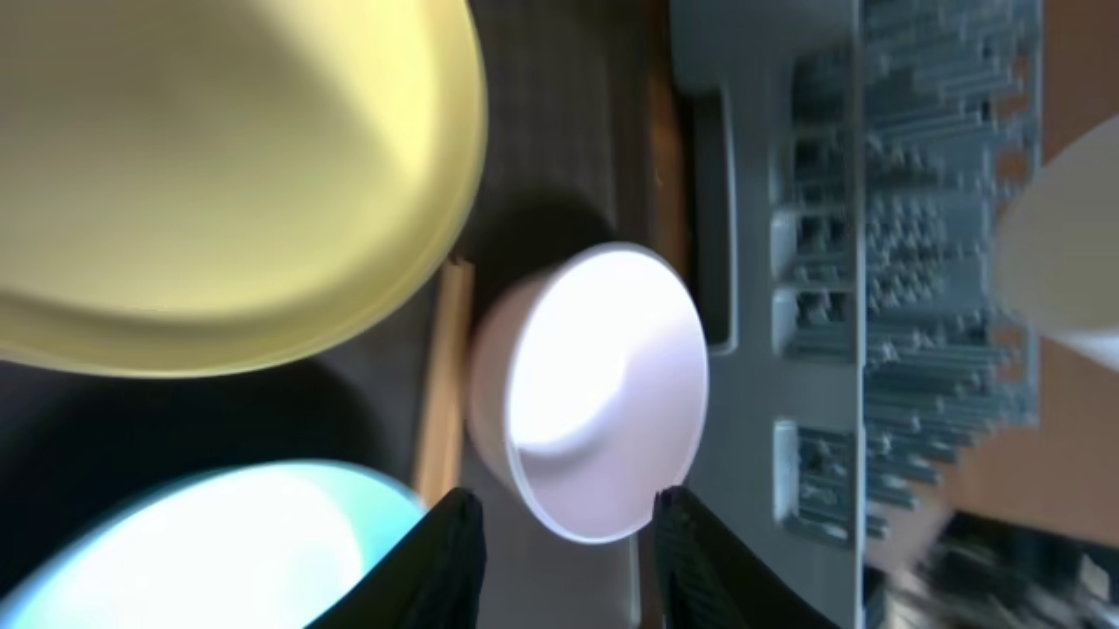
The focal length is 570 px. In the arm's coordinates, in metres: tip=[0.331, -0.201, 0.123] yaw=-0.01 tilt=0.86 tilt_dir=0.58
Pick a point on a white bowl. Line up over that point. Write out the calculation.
White bowl: pixel (588, 367)
Going straight down, the gripper lands at: (287, 405)
Gap right in the picture ≈ 0.138 m
Gap up in the picture ≈ 0.004 m
Picture right, in the arm's axes = (cos(yaw), sin(yaw)) = (cos(-0.01), sin(-0.01)) = (1.000, -0.010)
Picture up, in the arm's axes = (-sin(yaw), cos(yaw)) = (0.010, 1.000)
Move = gap right × picture right + gap up × picture up = 0.138 × (1.000, -0.010) + 0.004 × (0.010, 1.000) = (0.138, 0.003) m
Goal = tip + move = (0.331, -0.201) + (0.138, 0.003) = (0.469, -0.198) m
Distance to move = √(0.138² + 0.003²) = 0.138 m
Already lined up (within 0.02 m)? 0.138 ≥ 0.02, so no
